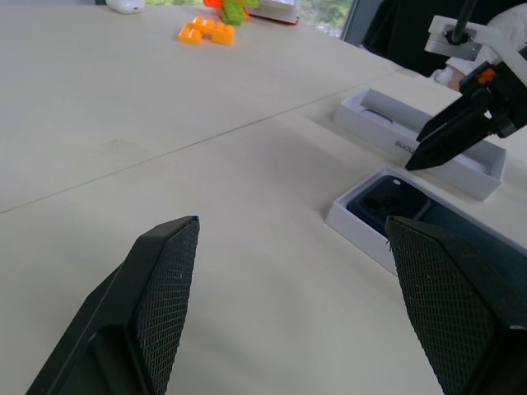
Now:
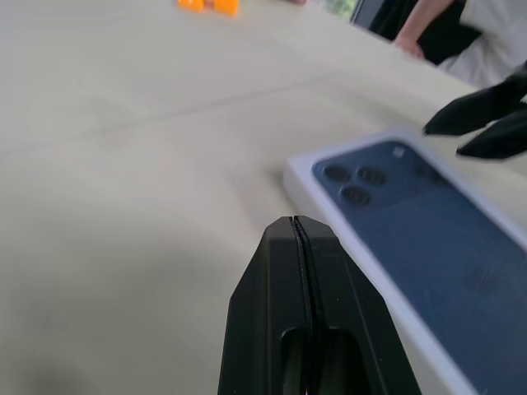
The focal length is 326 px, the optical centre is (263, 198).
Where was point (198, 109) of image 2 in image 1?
[205, 140]
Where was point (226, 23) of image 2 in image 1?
[225, 52]
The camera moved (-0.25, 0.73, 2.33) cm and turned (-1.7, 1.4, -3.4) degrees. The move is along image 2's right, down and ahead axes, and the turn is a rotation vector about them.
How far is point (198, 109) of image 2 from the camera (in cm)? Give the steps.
Same point in image 1: (205, 140)
Lens distortion: small
Corrected for the turn = (205, 140) rotated by (1.7, -1.4, 3.4) degrees = (200, 126)
Shift in y = 126 - 109 = 17 px
Pixels from centre = 126 - 198 = -72 px
Depth = (focal length * move down - pixels from centre * move ahead) / shift = (326 * 0.73 - (-72) * 2.33) / 17 = (237.98 - (-167.76)) / 17 = 405.74 / 17 = 23.9 cm
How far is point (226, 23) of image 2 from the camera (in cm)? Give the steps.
Same point in image 1: (225, 52)
Lens distortion: small
Corrected for the turn = (225, 52) rotated by (1.7, -1.4, 3.4) degrees = (225, 38)
Shift in y = 38 - 23 = 15 px
Pixels from centre = 38 - 198 = -160 px
Depth = (focal length * move down - pixels from centre * move ahead) / shift = (326 * 0.73 - (-160) * 2.33) / 15 = (237.98 - (-372.8)) / 15 = 610.78 / 15 = 40.7 cm
